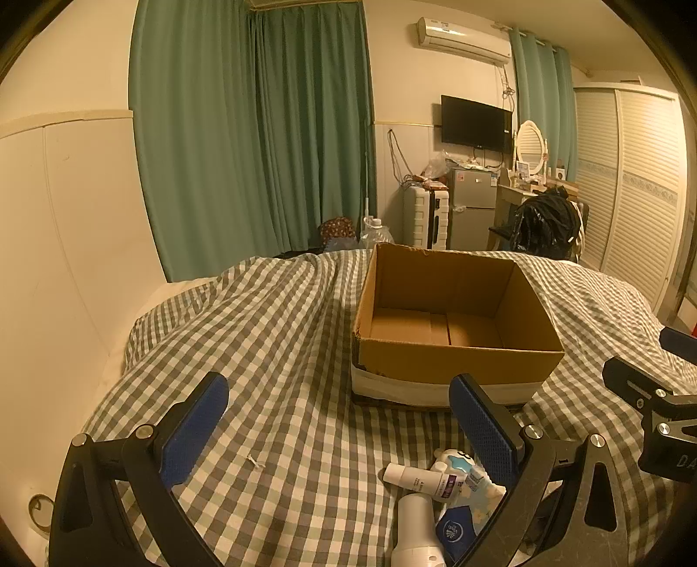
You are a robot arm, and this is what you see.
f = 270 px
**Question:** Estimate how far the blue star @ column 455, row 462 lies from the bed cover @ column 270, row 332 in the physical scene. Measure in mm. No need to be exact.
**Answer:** 234 mm

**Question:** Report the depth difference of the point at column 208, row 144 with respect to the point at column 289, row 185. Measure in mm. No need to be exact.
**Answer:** -1165 mm

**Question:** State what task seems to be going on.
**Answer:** Putting small items into a cardboard box.

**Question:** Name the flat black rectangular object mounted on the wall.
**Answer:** It is a television.

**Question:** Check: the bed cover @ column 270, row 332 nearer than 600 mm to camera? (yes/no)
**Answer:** Yes

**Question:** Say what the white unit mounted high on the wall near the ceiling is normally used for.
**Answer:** It is an air conditioner, used for cooling or heating the room.

